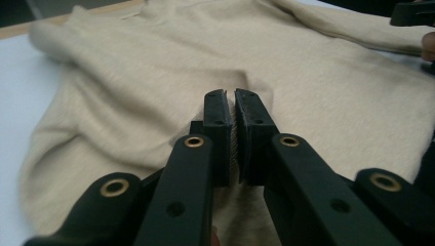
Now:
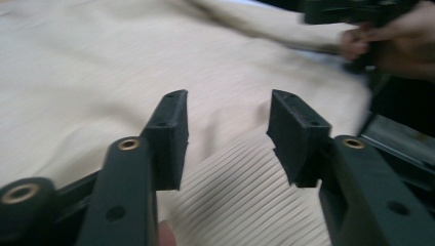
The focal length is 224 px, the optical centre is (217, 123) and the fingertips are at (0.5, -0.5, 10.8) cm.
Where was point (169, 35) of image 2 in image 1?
[259, 33]
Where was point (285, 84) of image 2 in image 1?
[364, 79]
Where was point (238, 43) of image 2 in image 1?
[319, 42]
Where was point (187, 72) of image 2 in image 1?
[279, 63]
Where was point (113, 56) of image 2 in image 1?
[219, 48]
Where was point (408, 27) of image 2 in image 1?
out of view
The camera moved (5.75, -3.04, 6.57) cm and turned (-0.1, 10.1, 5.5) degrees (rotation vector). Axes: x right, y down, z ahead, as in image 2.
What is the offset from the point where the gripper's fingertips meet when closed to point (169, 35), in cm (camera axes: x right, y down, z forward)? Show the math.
Match in image 1: (259, 33)
Lens distortion: small
Corrected for the turn = (259, 33) rotated by (0.1, -10.1, -5.5) degrees = (210, 32)
Parallax in x = 210 - 169 = 41 px
Pixels from centre = 210 - 217 = -7 px
Depth = (focal length * move right - pixels from centre * move ahead) / parallax = (224 * 5.75 - (-7) * 6.57) / 41 = (1288 - (-45.99)) / 41 = 1333.99 / 41 = 32.5 cm
Right of the camera = (x - centre x) * depth / focal length = (169 - 217) * 32.5 / 224 = -7.0 cm
Down from the camera = (y - centre y) * depth / focal length = (35 - 123) * 32.5 / 224 = -12.8 cm
From the fingertips = (right, down, depth) - fingertips = (-7.0, -12.8, 32.5) - (0.5, -0.5, 10.8) = (-7.5, -12.3, 21.7) cm
Between the fingers? no
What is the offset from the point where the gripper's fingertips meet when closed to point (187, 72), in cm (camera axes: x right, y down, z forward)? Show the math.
Match in image 1: (279, 63)
Lens distortion: small
Corrected for the turn = (279, 63) rotated by (0.1, -10.1, -5.5) degrees = (232, 61)
Parallax in x = 232 - 187 = 45 px
Pixels from centre = 232 - 217 = 15 px
Depth = (focal length * move right - pixels from centre * move ahead) / parallax = (224 * 5.75 - 15 * 6.57) / 45 = (1288 - 98.55) / 45 = 1189.45 / 45 = 26.4 cm
Right of the camera = (x - centre x) * depth / focal length = (187 - 217) * 26.4 / 224 = -3.5 cm
Down from the camera = (y - centre y) * depth / focal length = (72 - 123) * 26.4 / 224 = -6.0 cm
From the fingertips = (right, down, depth) - fingertips = (-3.5, -6.0, 26.4) - (0.5, -0.5, 10.8) = (-4.0, -5.5, 15.6) cm
Between the fingers? no
